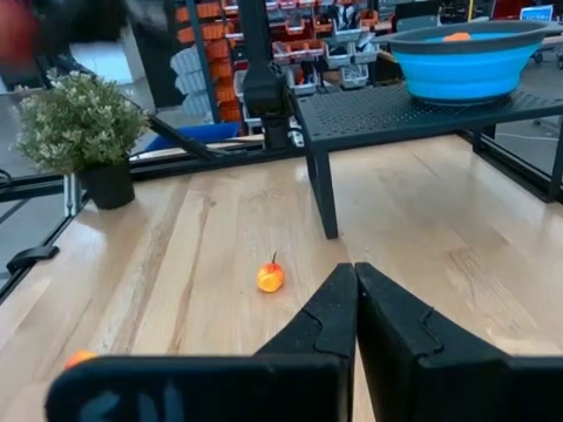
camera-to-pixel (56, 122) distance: 21.8 inches
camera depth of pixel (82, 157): 22.7 inches
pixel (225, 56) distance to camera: 103.8 inches
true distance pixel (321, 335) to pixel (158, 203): 25.1 inches
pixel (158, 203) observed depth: 26.1 inches
